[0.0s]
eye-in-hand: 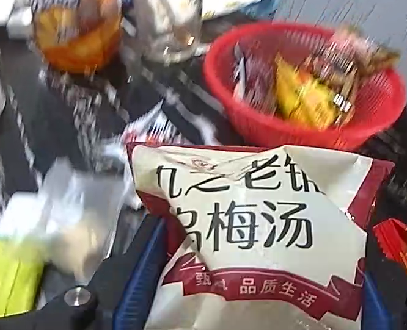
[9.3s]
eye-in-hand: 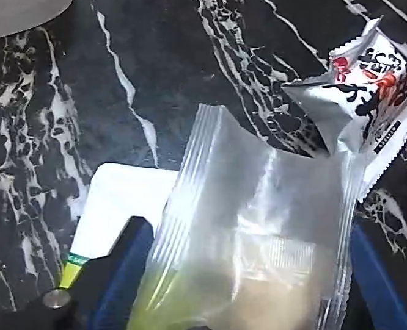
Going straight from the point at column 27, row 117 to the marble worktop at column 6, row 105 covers 18 mm.
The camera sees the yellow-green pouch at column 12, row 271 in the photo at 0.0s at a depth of 228 mm.
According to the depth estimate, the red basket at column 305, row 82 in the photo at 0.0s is 295 mm from the camera.
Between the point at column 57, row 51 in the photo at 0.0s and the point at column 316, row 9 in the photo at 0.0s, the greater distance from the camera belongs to the point at column 316, row 9 in the photo at 0.0s.
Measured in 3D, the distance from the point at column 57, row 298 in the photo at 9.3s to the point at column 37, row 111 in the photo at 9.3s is 124 mm.
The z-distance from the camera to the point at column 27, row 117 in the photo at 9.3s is 176 mm.
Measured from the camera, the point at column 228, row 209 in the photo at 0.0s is 99 mm away.
